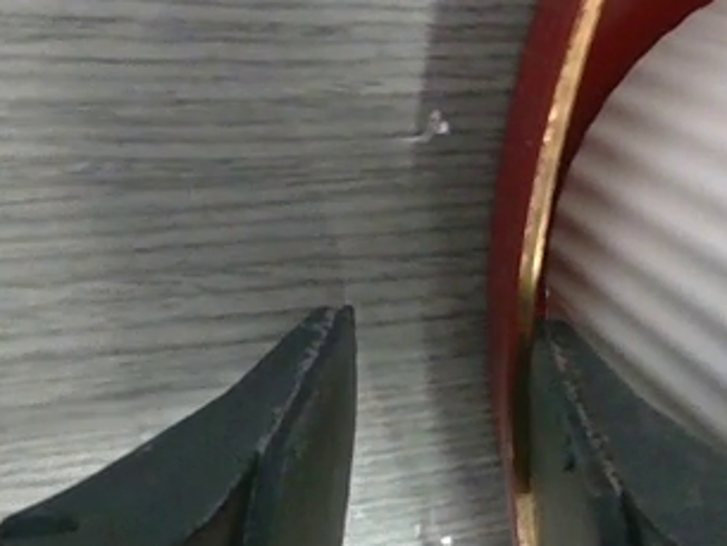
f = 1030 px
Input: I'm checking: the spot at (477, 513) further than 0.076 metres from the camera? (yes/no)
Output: yes
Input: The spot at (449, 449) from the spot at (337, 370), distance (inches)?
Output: 2.0
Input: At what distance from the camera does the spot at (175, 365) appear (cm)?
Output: 14.6
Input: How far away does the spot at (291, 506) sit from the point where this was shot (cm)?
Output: 8.8
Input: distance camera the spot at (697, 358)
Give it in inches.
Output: 4.7
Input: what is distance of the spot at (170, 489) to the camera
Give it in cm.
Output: 8.4
